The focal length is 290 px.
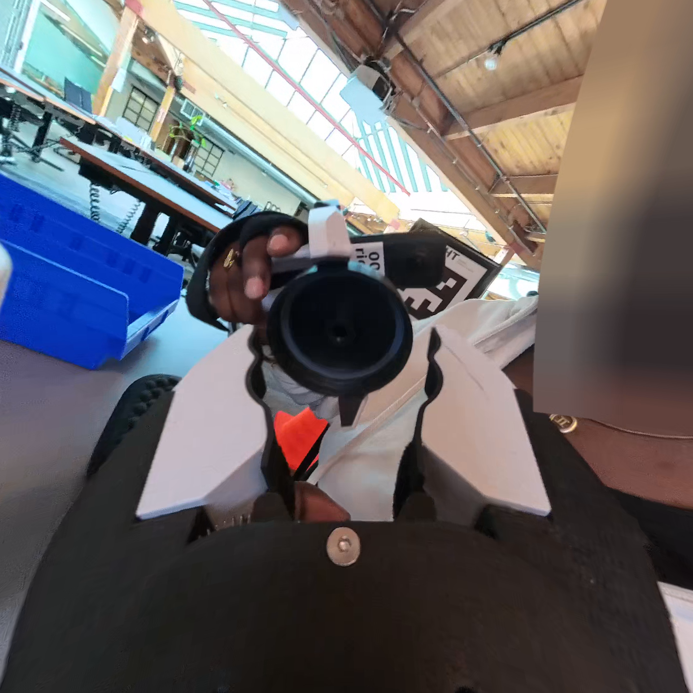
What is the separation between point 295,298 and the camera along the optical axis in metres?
0.121

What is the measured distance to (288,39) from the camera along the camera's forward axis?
14.266ft

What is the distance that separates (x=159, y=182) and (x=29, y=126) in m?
3.739

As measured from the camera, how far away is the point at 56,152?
14.661 feet

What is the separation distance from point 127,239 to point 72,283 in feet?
0.681

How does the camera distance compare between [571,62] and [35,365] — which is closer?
[35,365]

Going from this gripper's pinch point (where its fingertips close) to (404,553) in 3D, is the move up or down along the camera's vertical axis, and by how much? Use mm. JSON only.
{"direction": "down", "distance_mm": 44}

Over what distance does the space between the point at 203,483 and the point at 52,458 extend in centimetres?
25.8

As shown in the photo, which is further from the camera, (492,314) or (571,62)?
(571,62)

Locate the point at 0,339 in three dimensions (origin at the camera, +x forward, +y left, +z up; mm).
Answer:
(290, 345, 7)

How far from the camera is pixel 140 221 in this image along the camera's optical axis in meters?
1.511

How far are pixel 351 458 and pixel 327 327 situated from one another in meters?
0.143

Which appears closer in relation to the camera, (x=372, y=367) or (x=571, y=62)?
(x=372, y=367)

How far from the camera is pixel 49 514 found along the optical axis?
193 millimetres

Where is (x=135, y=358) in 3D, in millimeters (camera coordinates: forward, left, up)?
(379, 275, -16)

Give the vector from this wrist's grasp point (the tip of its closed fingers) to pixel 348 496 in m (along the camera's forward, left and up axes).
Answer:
(0.067, -0.002, -0.118)

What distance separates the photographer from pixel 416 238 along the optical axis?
0.228 meters

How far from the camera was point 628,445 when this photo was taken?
0.183m

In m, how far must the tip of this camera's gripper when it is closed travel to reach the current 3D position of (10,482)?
0.254

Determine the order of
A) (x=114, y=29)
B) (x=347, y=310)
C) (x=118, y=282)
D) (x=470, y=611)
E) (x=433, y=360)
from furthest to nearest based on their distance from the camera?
(x=114, y=29) > (x=118, y=282) > (x=347, y=310) > (x=433, y=360) > (x=470, y=611)

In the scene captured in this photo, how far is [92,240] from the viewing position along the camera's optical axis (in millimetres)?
431

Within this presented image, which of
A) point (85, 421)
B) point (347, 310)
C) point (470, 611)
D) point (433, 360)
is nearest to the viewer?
point (470, 611)

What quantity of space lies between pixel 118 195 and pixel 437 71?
4567 millimetres

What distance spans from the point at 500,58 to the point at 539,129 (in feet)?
2.912

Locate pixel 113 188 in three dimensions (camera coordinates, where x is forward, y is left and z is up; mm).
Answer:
(1498, 1200, 813)

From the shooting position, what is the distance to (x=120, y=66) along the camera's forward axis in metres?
4.825

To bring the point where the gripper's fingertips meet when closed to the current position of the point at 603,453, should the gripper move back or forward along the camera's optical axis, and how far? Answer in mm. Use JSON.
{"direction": "forward", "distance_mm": 43}
